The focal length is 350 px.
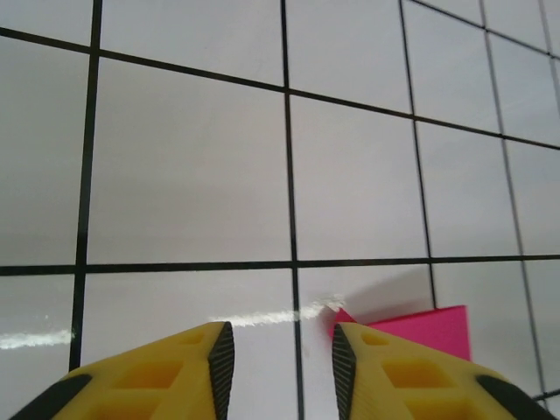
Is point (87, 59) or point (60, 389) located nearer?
point (60, 389)

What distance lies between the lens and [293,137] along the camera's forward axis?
198mm

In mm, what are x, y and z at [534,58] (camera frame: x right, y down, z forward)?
(247, -148, 331)

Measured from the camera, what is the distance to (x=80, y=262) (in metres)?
0.143

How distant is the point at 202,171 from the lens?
172mm

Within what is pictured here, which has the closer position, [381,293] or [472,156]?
[381,293]

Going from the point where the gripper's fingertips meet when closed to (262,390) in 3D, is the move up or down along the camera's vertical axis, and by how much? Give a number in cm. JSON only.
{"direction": "down", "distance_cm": 5.1}

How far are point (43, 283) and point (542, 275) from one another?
33.7 cm

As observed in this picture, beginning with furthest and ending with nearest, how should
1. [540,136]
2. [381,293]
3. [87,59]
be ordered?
[540,136], [381,293], [87,59]

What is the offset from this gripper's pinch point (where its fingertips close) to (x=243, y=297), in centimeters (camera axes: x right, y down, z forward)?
(-1.8, 0.8, 7.5)

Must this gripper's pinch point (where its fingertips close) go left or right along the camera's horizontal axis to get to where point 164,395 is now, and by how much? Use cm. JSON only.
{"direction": "left", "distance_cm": 2.1}

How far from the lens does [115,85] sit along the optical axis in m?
0.161

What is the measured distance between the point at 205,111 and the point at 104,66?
0.050m

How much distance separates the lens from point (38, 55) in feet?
0.491

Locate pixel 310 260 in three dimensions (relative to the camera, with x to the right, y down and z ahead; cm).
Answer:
(1.7, 2.6, 18.8)

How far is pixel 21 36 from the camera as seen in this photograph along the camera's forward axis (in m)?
0.148

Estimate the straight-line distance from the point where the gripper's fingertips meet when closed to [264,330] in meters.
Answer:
0.081

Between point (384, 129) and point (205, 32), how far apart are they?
0.125 meters

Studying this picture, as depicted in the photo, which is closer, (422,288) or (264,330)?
(264,330)

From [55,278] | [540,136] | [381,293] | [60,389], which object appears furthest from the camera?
[540,136]

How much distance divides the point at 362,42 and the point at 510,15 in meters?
0.198

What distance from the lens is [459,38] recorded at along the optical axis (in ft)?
0.933

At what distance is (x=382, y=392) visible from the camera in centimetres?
6.0

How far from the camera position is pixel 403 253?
21.7cm

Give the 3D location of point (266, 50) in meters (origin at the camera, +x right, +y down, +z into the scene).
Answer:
(-0.007, -0.094, 0.201)

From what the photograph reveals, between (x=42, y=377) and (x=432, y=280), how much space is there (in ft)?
0.697

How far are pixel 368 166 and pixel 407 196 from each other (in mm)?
35
